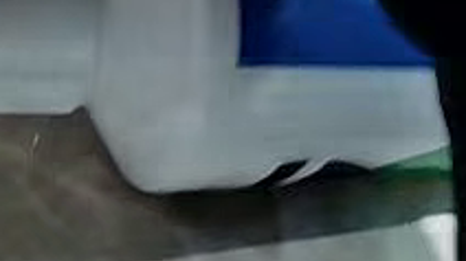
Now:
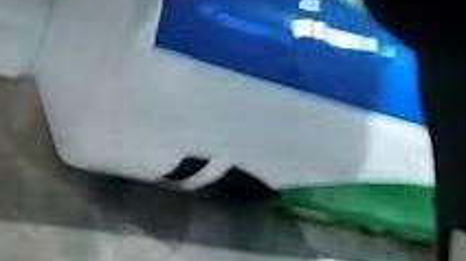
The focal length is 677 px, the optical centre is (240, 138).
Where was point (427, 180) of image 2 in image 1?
hidden
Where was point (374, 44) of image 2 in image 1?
out of view
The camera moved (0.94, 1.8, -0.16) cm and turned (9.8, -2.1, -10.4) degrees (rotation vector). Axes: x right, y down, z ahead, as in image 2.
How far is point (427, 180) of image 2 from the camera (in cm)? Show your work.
Match in image 1: hidden, so can't triangulate
Depth by eye ≈ 15.3 cm
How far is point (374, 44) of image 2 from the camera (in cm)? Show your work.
Match in image 1: out of view, so can't triangulate
Depth by eye ≈ 14.6 cm
